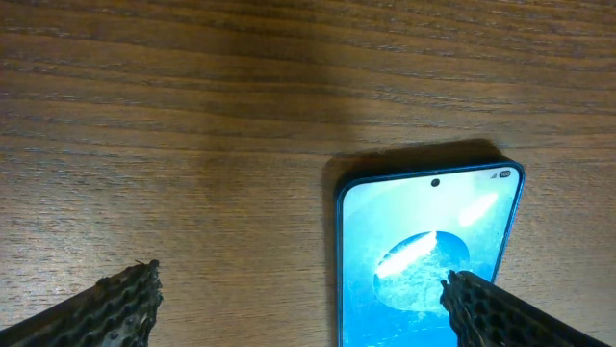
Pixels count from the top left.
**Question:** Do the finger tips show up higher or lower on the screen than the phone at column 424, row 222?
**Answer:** lower

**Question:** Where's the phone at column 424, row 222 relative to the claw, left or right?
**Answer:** right

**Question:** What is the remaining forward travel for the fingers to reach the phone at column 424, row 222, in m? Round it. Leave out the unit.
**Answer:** 0.03

